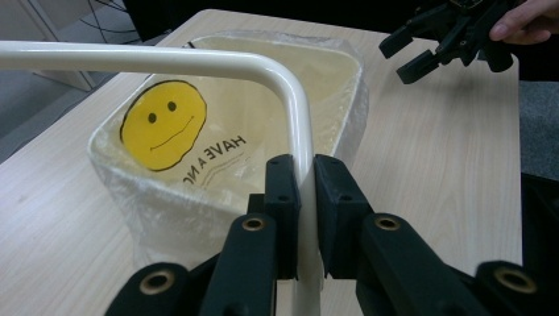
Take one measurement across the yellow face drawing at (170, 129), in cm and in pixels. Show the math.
Physical span ≈ 6.4 cm
Endpoints: (138, 97), (190, 148)
Span in pixels = √((190 − 138)² + (148 − 97)²) = 73 px
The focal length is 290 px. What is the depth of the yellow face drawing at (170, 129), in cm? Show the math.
Distance = focal length × physical span / span in pixels = 290 × 6.4 / 73 = 25.4 cm
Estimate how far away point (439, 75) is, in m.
0.423
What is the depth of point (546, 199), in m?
0.315
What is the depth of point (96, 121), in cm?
42.4
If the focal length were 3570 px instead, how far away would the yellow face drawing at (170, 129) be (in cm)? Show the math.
Distance = focal length × physical span / span in pixels = 3570 × 6.4 / 73 = 313.0 cm
